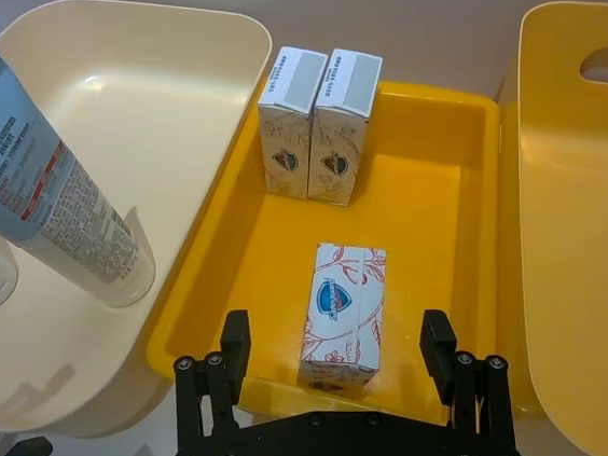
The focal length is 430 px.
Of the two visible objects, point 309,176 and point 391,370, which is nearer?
point 391,370

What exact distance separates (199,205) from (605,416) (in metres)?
0.29

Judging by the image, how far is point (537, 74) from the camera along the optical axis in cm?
33.1

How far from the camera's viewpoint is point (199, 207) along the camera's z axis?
26.2 centimetres

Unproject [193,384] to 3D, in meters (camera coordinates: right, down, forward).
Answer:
(-0.037, 0.052, 0.140)

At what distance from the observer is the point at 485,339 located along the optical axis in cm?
21.7

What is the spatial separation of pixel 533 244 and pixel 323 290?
0.694 feet

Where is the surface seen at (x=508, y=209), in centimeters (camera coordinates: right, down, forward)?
(11.1, -1.0, 22.8)

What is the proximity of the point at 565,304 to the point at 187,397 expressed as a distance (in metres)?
0.28

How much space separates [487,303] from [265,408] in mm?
130

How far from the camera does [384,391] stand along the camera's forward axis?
27.1 cm

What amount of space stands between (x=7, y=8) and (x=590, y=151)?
22.92 inches

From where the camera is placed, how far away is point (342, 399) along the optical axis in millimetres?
206

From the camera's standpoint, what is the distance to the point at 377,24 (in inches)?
13.66

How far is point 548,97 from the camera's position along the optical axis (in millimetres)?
345

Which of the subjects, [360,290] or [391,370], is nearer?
[360,290]

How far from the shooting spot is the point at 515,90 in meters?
0.26

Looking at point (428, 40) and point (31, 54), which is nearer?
point (428, 40)

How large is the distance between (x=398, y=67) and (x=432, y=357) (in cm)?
29.2

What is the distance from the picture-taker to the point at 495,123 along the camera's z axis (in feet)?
0.98

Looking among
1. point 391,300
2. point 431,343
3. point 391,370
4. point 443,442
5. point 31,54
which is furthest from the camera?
point 31,54

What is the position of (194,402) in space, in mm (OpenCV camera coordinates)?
(-35, 56, 134)

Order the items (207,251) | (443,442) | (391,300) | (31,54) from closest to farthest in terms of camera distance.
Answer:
(443,442) < (207,251) < (391,300) < (31,54)
